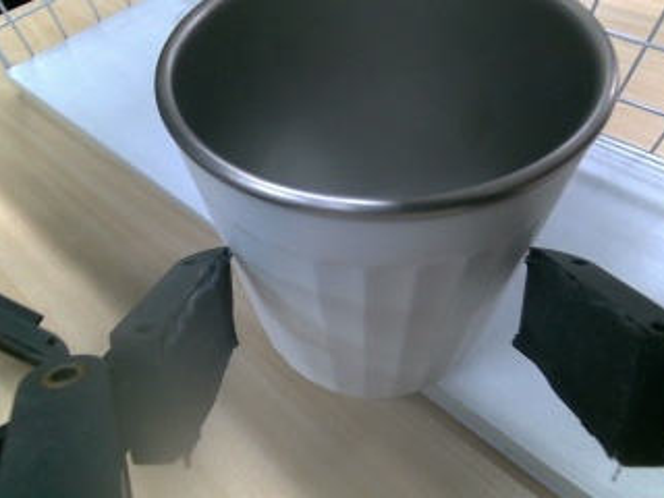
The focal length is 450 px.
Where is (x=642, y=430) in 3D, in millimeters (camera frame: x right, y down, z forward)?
(50, 29, 71)

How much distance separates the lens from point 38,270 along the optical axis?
0.208 meters

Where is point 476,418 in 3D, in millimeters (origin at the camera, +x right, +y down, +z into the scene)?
(49, 58, 152)

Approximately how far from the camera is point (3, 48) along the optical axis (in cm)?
32.0

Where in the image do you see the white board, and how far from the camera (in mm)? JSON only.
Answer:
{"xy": [646, 250], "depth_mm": 182}

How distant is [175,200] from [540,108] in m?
0.177

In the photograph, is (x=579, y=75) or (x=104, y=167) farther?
(x=104, y=167)

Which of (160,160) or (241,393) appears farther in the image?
(160,160)

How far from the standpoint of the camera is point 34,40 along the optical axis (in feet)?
1.067

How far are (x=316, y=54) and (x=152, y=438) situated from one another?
9.3 centimetres

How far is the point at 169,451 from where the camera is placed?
0.238 feet

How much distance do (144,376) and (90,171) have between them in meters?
0.213

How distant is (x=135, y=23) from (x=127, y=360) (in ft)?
1.057

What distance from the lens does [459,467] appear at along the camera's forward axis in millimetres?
147

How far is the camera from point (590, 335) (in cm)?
7.8

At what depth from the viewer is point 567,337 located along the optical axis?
85 millimetres

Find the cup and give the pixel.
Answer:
(386, 187)

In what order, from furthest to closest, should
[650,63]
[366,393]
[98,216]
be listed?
[650,63]
[98,216]
[366,393]

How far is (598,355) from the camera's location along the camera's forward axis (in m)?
0.077
